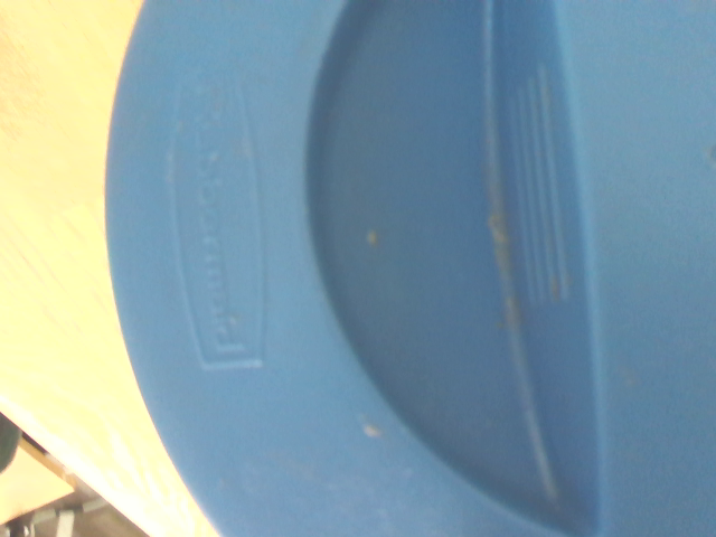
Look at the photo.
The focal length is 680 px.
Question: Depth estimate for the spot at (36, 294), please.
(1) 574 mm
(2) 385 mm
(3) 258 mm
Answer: 2

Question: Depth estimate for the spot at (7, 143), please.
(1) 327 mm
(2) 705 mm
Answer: 1

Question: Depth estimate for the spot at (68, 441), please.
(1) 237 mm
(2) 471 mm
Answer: 2

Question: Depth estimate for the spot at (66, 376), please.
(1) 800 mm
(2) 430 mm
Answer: 2

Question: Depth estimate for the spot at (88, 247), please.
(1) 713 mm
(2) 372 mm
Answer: 2

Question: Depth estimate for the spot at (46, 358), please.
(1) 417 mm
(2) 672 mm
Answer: 1

